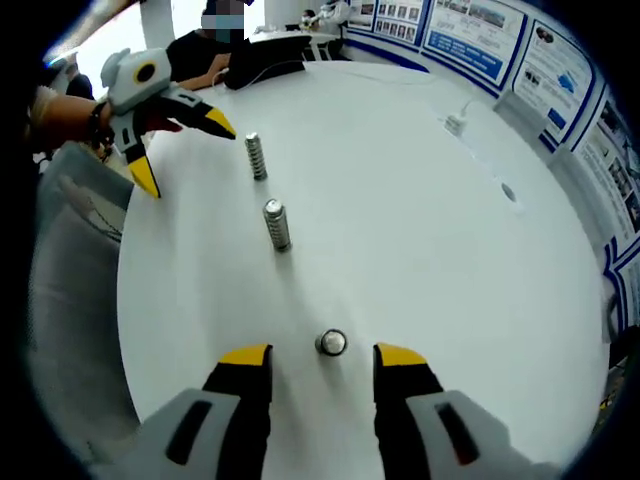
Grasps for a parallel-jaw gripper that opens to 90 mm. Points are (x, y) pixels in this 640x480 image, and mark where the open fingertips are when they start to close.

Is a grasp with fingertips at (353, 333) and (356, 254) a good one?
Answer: No

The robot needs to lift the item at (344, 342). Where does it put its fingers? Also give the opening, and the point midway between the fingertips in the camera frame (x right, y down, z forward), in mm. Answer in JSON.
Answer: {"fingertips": [[322, 316], [336, 369]], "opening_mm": 37, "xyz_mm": [4, 62, 126]}

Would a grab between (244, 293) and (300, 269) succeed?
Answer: No

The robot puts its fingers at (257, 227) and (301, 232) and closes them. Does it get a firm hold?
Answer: Yes

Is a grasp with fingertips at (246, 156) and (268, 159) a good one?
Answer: Yes

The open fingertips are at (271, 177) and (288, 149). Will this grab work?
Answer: No

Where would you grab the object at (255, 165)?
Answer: [[248, 171], [264, 148]]

